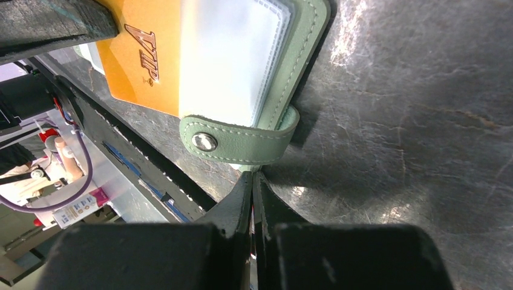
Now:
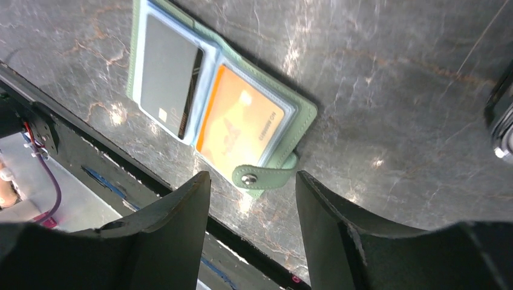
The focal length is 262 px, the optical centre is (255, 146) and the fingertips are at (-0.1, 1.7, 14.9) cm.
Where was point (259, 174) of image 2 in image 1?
[220, 136]
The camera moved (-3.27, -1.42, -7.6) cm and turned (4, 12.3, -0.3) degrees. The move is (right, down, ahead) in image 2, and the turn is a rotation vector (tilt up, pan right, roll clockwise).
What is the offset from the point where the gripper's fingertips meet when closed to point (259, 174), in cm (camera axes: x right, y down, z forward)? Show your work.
Match in image 1: (220, 136)
Lens distortion: small
Without the rotation = (220, 136) rotated by (-4, -12.3, 0.3) degrees = (160, 154)
Parallax in x = 160 - 259 = -99 px
Pixels from centre = 160 - 255 = -95 px
Depth = (focal length · move right - pixels from centre · move ahead) / parallax = (262 · (-3.27) - (-95) · (-7.6)) / (-99) = (-856.74 - 722) / (-99) = -1578.74 / (-99) = 15.9 cm
Right of the camera = (x - centre x) · depth / focal length = (259 - 255) · 15.9 / 262 = 0.2 cm
Down from the camera = (y - centre y) · depth / focal length = (174 - 146) · 15.9 / 262 = 1.7 cm
From the fingertips = (right, down, depth) - fingertips = (0.2, 1.7, 15.9) - (-0.1, 1.7, 14.9) = (0.3, 0.0, 1.0) cm
If I closed now, would that point be between the fingertips? maybe
